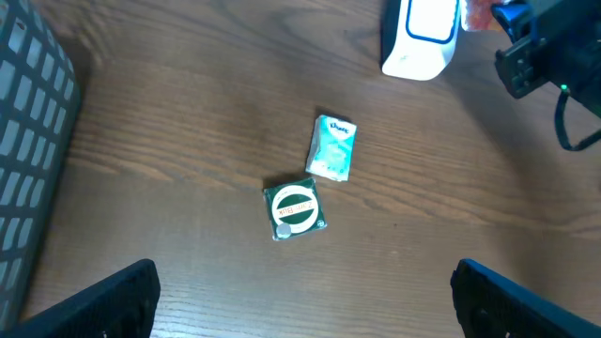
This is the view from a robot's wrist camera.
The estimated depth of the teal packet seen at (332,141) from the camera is 0.381 m.
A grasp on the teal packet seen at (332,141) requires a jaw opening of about 0.053 m.
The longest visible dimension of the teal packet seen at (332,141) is 0.075 m.
